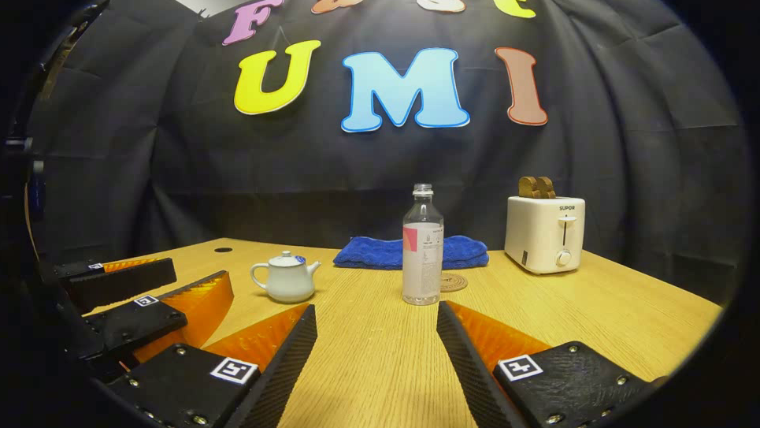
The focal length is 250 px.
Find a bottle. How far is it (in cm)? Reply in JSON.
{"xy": [424, 219], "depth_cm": 33.6}
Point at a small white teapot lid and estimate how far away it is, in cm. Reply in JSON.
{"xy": [287, 261], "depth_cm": 34.4}
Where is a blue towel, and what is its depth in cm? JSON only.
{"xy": [368, 253], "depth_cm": 55.4}
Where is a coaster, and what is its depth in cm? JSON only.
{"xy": [452, 280], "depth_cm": 42.2}
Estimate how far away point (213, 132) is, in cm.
65.4
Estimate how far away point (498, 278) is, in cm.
41.8
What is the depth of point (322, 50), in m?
0.687
